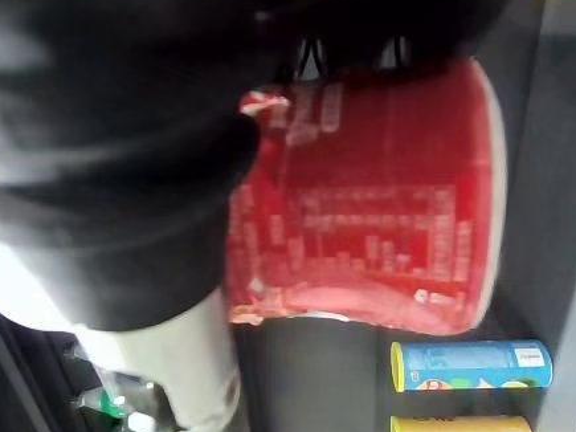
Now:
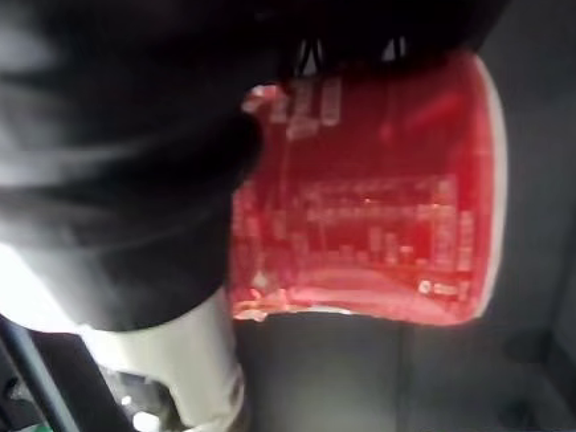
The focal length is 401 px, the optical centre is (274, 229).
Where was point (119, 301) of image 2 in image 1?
on the gripper
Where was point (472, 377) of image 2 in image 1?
hidden
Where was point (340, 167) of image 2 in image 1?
moved
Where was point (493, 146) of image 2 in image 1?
moved
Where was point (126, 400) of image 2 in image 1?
on the gripper
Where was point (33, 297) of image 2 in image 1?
on the gripper
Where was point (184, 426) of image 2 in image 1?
on the gripper
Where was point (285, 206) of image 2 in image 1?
moved
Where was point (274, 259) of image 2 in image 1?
moved
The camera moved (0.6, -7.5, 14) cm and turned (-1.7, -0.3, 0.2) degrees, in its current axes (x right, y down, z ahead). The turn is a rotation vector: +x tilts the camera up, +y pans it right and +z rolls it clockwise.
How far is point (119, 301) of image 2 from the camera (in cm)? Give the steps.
Match in image 1: it moves with the camera, so can't triangulate
Depth by eye ~ 6.6 cm
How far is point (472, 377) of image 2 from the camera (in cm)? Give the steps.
Match in image 1: hidden, so can't triangulate
Depth by eye ~ 58.1 cm
